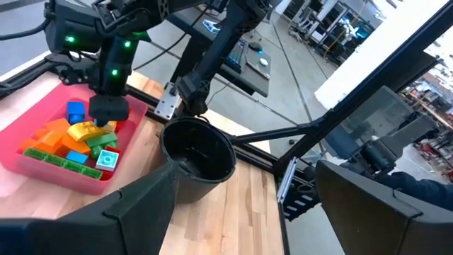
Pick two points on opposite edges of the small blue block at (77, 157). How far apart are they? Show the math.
Real span ≈ 3.4 cm
Edges: (68, 154), (86, 160)
Span in pixels = √((86 − 68)² + (160 − 154)²) = 19 px
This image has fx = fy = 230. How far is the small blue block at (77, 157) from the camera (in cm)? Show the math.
Depth = focal length × real span ÷ span in pixels = 230 × 3.4 ÷ 19 = 41.2 cm
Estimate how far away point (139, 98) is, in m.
0.680
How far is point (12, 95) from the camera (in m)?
0.484
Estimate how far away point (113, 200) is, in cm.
6.7
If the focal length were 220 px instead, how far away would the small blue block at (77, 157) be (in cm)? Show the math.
Depth = focal length × real span ÷ span in pixels = 220 × 3.4 ÷ 19 = 39.4 cm
